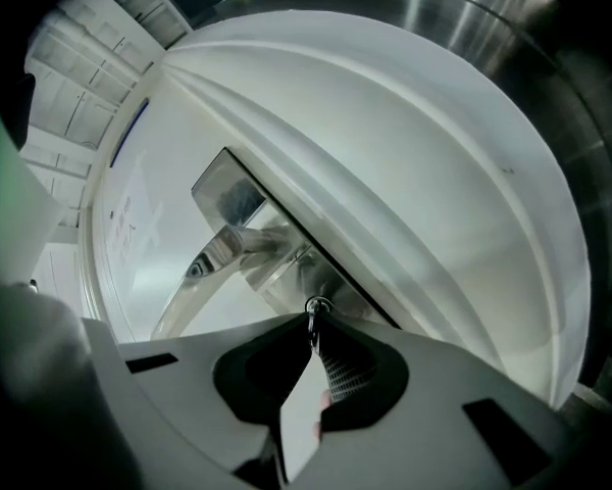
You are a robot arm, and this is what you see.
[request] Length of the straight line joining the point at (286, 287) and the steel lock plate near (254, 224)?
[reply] It comes to 6.2 centimeters.
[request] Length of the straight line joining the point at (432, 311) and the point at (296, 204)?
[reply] It comes to 13.3 centimeters.
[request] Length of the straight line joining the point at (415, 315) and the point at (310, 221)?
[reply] It comes to 11.1 centimeters.
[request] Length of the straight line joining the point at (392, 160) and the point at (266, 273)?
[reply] It comes to 12.6 centimeters.
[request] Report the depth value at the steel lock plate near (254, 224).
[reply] Its depth is about 13.5 centimeters.
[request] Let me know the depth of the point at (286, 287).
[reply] I'd estimate 12.7 centimeters.
